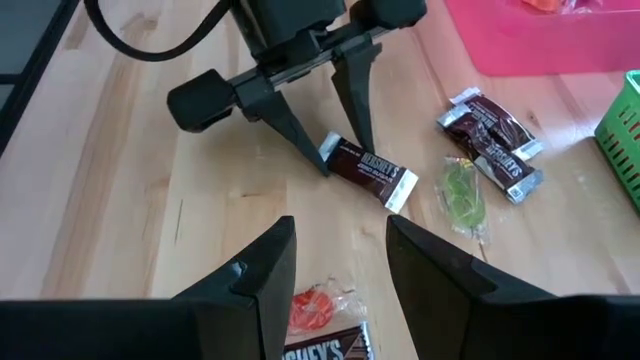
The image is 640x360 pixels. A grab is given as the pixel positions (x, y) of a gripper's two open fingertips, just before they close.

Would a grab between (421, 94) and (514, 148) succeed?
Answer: No

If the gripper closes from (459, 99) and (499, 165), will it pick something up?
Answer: No

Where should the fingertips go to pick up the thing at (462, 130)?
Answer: [[441, 165], [525, 123]]

